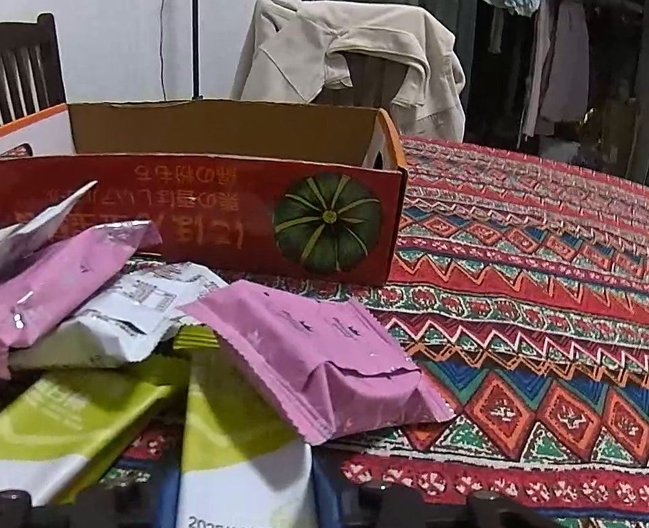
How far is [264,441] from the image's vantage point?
0.13m

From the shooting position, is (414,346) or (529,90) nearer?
(414,346)

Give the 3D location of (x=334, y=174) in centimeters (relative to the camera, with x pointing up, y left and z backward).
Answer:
(4.6, -0.6, -25.7)

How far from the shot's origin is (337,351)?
159 millimetres

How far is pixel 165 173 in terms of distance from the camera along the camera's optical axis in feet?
0.85

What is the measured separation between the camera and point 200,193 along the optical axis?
0.27m

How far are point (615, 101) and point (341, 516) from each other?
4.11m

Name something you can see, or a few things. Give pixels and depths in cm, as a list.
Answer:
- green-and-white packet (241, 485): 11.2 cm
- open cardboard box (168, 208): 27.1 cm

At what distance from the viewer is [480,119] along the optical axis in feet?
10.23

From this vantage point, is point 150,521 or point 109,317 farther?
point 109,317

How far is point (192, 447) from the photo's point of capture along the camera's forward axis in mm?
121

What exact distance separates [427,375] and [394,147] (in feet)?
0.49

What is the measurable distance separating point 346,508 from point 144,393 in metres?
0.10

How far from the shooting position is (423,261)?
327 millimetres

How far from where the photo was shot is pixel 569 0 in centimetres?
262.5

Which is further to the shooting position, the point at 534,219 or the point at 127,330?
the point at 534,219

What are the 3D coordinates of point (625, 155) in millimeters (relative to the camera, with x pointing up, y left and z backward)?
(916, -2340, -3297)

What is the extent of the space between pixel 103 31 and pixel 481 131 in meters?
2.54
